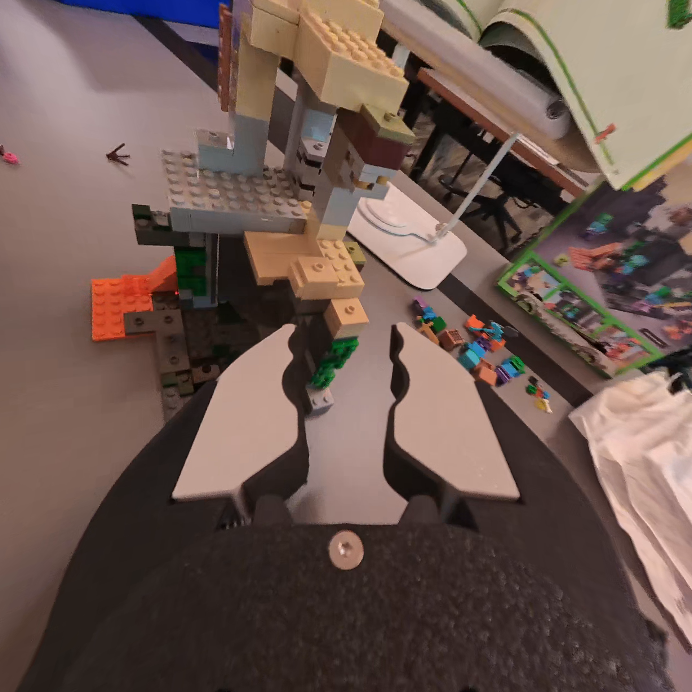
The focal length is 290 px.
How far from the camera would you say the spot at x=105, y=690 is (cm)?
3.6
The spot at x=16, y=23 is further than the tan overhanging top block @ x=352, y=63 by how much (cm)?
22.7
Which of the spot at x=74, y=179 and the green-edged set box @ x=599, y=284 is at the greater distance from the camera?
green-edged set box @ x=599, y=284
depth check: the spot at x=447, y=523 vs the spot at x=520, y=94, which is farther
spot at x=520, y=94
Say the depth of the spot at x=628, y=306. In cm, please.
32.6
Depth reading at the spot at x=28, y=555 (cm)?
12.3
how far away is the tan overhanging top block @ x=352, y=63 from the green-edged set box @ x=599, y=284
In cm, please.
37.4
